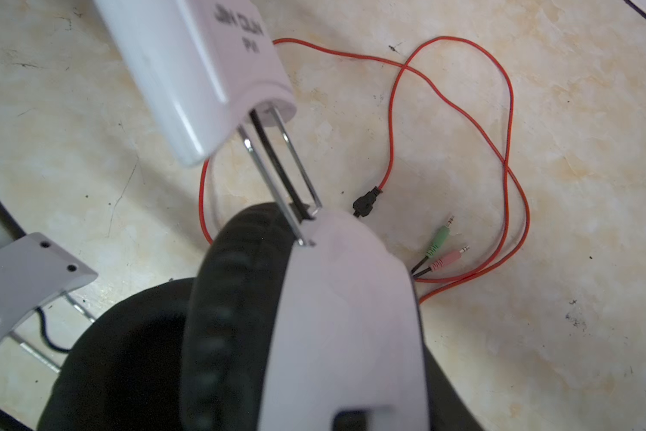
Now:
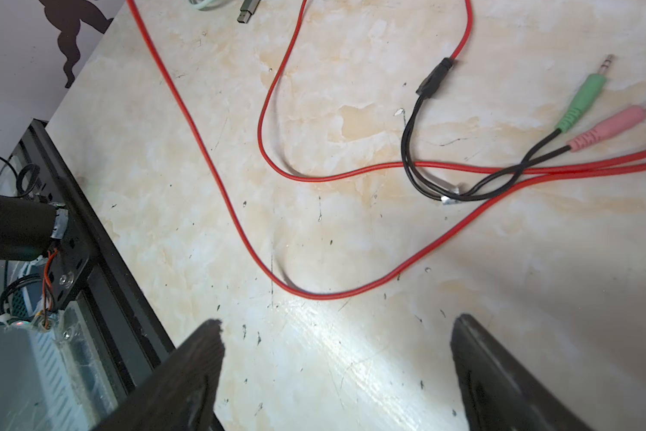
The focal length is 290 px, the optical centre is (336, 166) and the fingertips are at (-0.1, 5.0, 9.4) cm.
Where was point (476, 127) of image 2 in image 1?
[385, 241]
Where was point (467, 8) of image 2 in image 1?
[390, 145]
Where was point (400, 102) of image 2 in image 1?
[338, 208]
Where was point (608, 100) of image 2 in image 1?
[448, 241]
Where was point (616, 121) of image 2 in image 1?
[449, 257]
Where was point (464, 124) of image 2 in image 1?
[379, 239]
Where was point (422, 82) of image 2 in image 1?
[359, 200]
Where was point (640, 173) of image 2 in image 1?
[453, 286]
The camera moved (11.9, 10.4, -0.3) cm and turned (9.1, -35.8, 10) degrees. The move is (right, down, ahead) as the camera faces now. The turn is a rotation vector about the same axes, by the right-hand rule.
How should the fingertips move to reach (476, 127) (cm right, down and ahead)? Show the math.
In image 1: (385, 241)
Lens distortion: small
With the camera's turn undone = (385, 241) rotated by (-9.1, 35.8, -10) degrees = (672, 304)
Parallax in x = 672 - 476 = 196 px
Pixels from centre = 672 - 336 = 336 px
Depth = (focal length · move right - pixels from centre · move ahead) / parallax = (290 · 11.9 - 336 · (-0.3)) / 196 = (3451 - (-100.8)) / 196 = 3551.8 / 196 = 18.1 cm
Right of the camera = (x - centre x) · depth / focal length = (476 - 336) · 18.1 / 290 = 8.7 cm
Down from the camera = (y - centre y) · depth / focal length = (127 - 166) · 18.1 / 290 = -2.4 cm
Offset = (right, down, depth) - fingertips = (8.7, -2.4, 18.1) - (-0.1, 5.0, 9.4) = (8.8, -7.4, 8.7) cm
Is that point where the fingertips would close? no
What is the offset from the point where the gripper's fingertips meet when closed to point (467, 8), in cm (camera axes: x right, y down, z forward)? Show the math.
In image 1: (390, 145)
Lens distortion: small
With the camera's turn undone = (390, 145) rotated by (-9.1, 35.8, -10) degrees = (636, 160)
Parallax in x = 636 - 467 = 169 px
Pixels from centre = 636 - 336 = 300 px
Depth = (focal length · move right - pixels from centre · move ahead) / parallax = (290 · 11.9 - 300 · (-0.3)) / 169 = (3451 - (-90)) / 169 = 3541 / 169 = 21.0 cm
Right of the camera ≈ 9.5 cm
Down from the camera ≈ -10.8 cm
Offset = (right, down, depth) - fingertips = (9.5, -10.8, 21.0) - (-0.1, 5.0, 9.4) = (9.6, -15.8, 11.6) cm
Is that point where the fingertips would close? no
